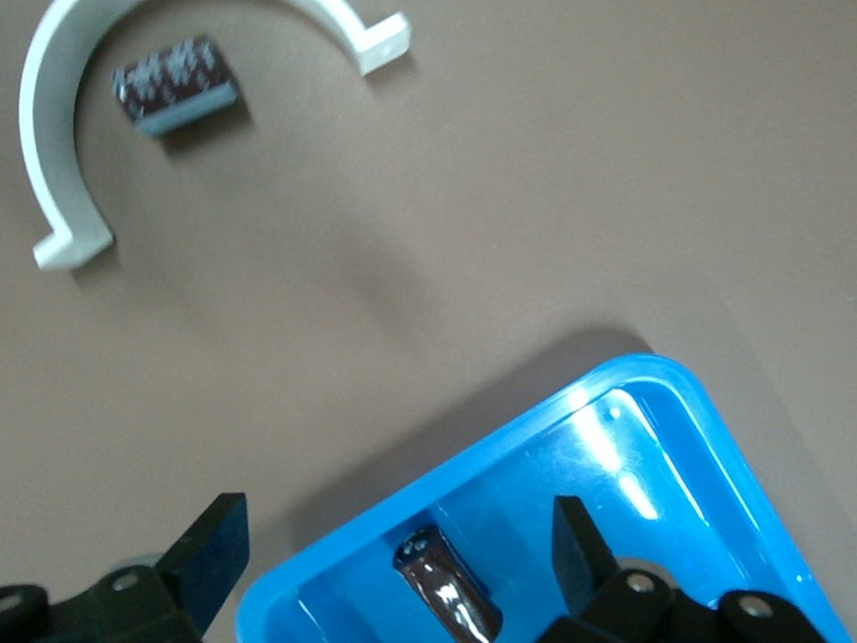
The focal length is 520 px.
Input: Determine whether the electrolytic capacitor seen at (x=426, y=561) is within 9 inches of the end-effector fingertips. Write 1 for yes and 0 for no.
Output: 1
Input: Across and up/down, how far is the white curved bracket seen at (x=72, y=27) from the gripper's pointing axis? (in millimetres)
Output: left: 150 millimetres, up: 189 millimetres
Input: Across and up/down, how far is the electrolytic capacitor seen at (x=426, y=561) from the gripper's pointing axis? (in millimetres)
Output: right: 7 millimetres, down: 62 millimetres
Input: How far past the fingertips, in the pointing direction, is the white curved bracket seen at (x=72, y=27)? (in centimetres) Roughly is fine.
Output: ~8 centimetres
